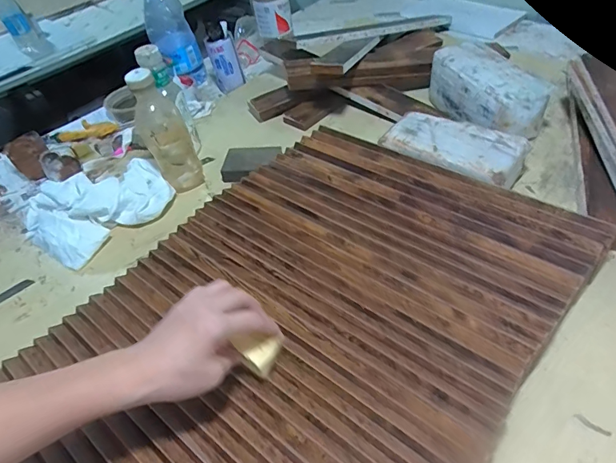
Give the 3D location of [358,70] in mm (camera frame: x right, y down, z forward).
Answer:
(101, -321, 861)

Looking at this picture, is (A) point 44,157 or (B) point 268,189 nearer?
(B) point 268,189

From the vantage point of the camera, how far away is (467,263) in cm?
51.4

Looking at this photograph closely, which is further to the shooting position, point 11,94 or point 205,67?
point 11,94

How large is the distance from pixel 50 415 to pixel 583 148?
75.6cm

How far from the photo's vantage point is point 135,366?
1.137 feet

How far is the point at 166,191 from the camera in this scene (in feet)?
2.325

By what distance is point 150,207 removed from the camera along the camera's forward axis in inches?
27.76

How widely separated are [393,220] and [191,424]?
0.349 meters

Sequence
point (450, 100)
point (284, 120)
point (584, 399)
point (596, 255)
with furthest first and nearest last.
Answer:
1. point (284, 120)
2. point (450, 100)
3. point (596, 255)
4. point (584, 399)

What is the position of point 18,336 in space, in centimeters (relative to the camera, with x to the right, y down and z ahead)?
(-41.2, 14.9, 60.8)

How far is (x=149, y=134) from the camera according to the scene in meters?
0.691

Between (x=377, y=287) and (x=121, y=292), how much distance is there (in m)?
0.324

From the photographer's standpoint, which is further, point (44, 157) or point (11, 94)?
point (11, 94)

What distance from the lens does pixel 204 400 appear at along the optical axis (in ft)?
1.391

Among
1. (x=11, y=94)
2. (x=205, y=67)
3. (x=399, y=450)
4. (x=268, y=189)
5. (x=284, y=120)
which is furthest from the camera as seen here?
(x=11, y=94)

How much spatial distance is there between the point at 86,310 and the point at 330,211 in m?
0.343

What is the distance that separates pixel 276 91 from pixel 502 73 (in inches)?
17.00

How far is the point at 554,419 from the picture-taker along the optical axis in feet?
1.419

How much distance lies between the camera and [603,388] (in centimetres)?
44.9

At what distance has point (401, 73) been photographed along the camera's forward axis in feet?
2.873

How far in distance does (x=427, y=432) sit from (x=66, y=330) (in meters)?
0.432

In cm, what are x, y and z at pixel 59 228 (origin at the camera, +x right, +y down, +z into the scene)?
(-39.1, -0.4, 67.5)
